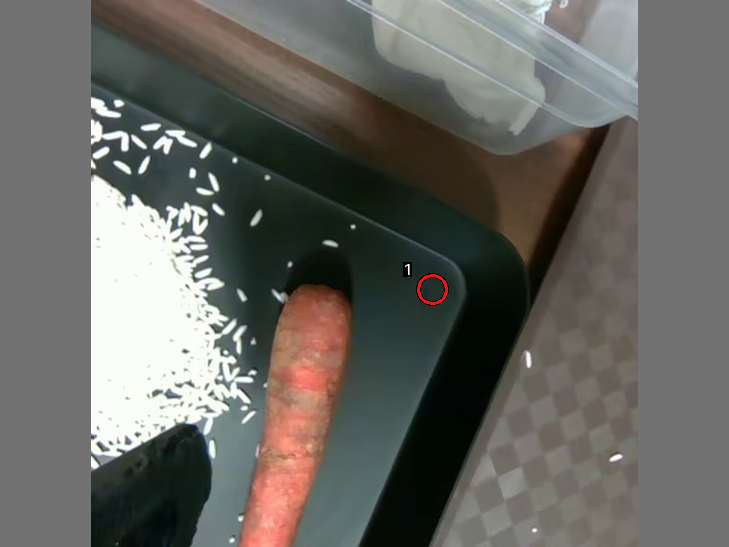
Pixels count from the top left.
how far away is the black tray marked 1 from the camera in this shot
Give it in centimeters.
21.3
